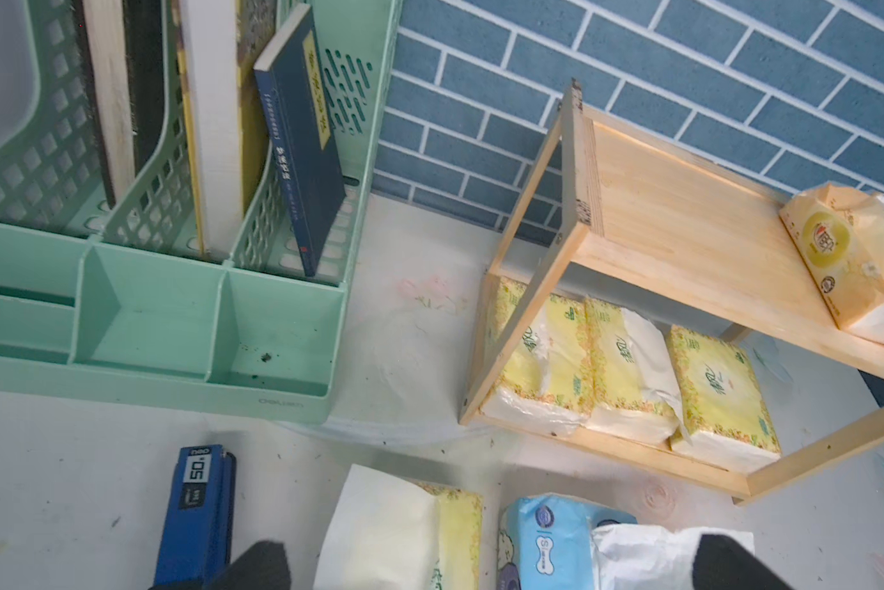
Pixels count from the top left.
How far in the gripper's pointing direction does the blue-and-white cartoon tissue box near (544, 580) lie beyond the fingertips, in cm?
Something like 11.6 cm.
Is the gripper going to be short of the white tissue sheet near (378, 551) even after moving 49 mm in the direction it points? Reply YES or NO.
YES
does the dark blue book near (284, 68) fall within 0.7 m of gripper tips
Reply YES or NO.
YES
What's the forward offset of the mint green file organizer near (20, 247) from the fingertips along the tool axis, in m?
Around 0.205 m forward.
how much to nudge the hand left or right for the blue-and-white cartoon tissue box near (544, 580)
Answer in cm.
Probably 3.7 cm to the right.
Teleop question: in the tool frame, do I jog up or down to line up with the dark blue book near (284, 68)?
For pointing at the dark blue book near (284, 68), the required vertical shift in the gripper frame is up.
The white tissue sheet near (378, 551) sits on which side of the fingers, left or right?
From what I can see, left.
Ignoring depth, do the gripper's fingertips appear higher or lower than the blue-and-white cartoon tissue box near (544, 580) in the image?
The gripper's fingertips are higher in the image.
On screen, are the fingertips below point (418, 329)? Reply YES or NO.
YES.
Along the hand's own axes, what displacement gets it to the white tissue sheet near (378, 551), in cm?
You'd move 7.1 cm to the left, 16.7 cm down and 11.4 cm forward.
